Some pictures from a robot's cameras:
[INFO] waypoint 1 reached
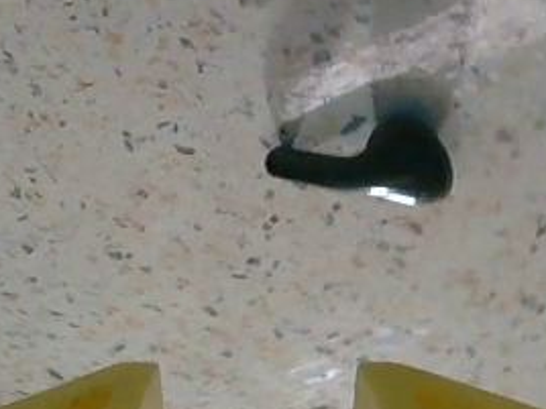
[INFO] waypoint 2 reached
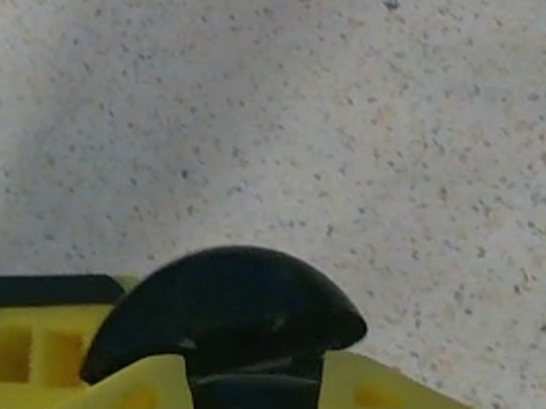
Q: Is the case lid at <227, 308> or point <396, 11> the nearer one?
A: case lid at <227, 308>
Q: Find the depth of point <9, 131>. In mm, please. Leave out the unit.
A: 404
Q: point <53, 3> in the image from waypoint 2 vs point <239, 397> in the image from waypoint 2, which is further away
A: point <53, 3> in the image from waypoint 2
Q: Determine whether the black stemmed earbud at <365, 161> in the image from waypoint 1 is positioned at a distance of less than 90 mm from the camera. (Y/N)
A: N
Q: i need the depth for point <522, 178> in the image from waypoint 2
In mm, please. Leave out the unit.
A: 287
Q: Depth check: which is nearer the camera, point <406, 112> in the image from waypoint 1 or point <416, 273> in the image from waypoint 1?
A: point <406, 112> in the image from waypoint 1
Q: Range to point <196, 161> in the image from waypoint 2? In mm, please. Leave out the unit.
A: 350
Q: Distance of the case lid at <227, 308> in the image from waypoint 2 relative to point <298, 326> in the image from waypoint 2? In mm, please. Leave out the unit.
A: 11
